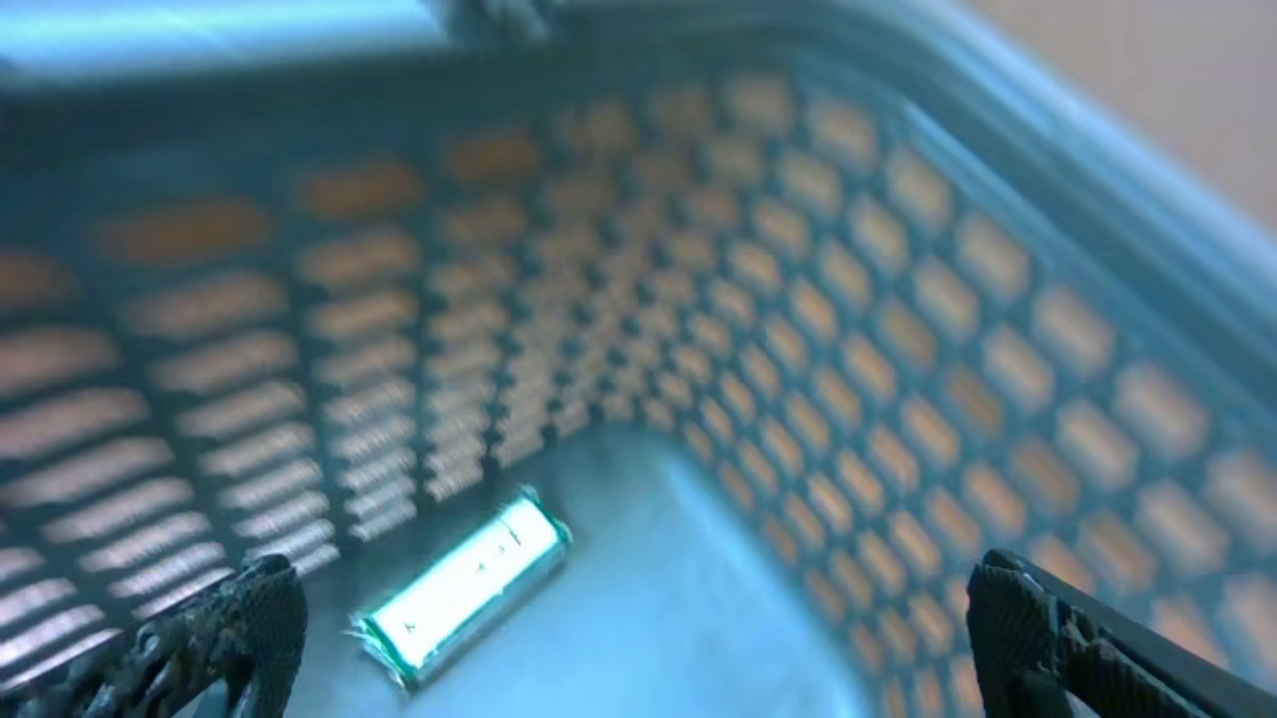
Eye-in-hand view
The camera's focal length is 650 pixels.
<question>need width of the small packet
A rough figure will do.</question>
<answer>37 millimetres</answer>
<question>What's the range from the camera to the small packet? A rough figure will do.</question>
<answer>281 millimetres</answer>
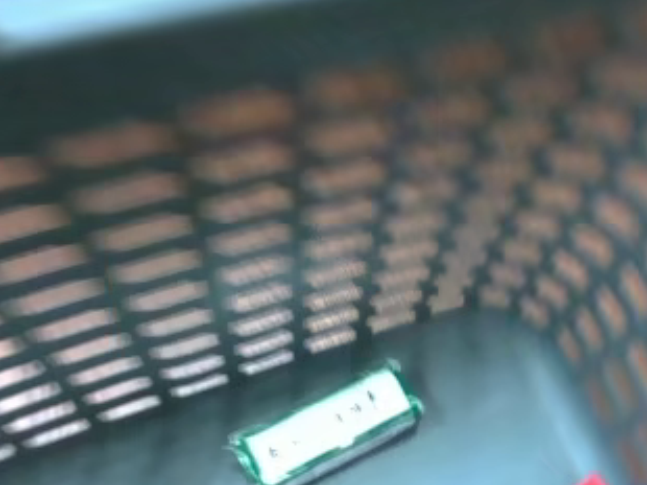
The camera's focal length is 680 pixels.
<question>need width of the green-and-white stick pack
A rough figure will do.</question>
<answer>35 millimetres</answer>
<question>What's the range from the camera to the green-and-white stick pack? A rough figure will do.</question>
<answer>342 millimetres</answer>
